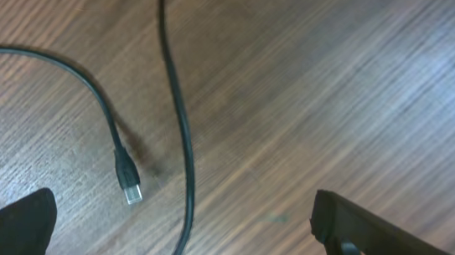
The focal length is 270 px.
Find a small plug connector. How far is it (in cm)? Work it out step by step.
Position in the image: (125, 165)
Edges: (118, 148), (136, 201)
Size in pixels = sqrt((136 - 118)^2 + (201 - 148)^2) = 56 px
Actual size: about 3.1 cm
Distance from the camera = focal length * actual size / size in pixels = 270 * 3.1 / 56 = 14.9 cm
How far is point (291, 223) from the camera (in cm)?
15.6
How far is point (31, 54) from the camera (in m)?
0.145
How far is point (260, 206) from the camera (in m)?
0.155
